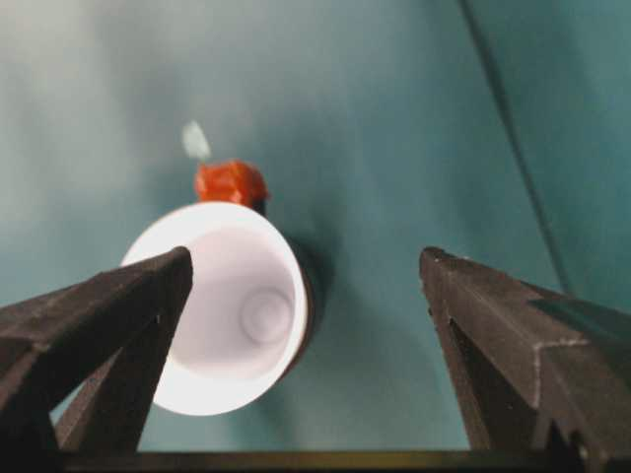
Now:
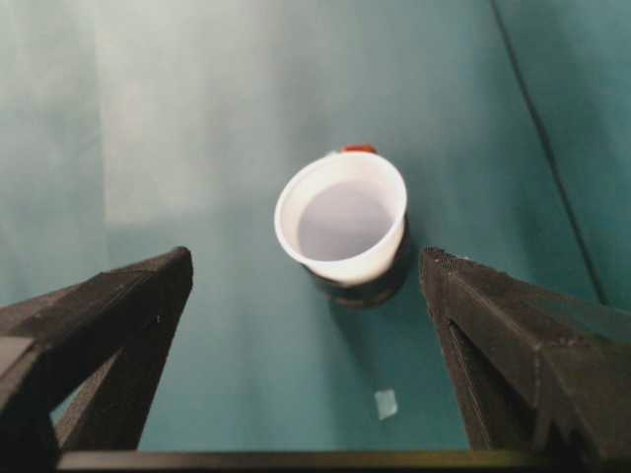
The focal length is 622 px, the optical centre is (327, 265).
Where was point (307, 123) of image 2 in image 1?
[147, 77]
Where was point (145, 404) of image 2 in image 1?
on the gripper
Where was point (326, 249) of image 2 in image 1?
[204, 315]
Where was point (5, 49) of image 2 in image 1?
out of view
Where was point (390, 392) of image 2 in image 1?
hidden
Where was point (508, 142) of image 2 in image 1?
[444, 85]
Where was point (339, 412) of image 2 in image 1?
out of view
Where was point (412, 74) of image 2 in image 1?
out of view
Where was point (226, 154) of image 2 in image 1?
[39, 138]
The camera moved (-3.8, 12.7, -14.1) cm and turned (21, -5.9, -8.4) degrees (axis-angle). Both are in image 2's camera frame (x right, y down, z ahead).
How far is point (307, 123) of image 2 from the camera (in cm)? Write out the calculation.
Same point in image 1: (147, 77)
Lens distortion: small
Corrected for the turn = (147, 77) rotated by (-21, 5.9, 8.4) degrees = (233, 293)
Shift in y = 293 - 123 = 170 px
Pixels from centre = 293 - 265 = 28 px
Depth = (focal length · move down - pixels from centre · move ahead) / shift = (622 · 12.7 - 28 · (-14.1)) / 170 = (7899.4 - (-394.8)) / 170 = 8294.2 / 170 = 48.8 cm
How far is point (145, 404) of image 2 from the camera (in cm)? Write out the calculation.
Same point in image 1: it moves with the camera, so can't triangulate
Estimated depth ≈ 10.6 cm
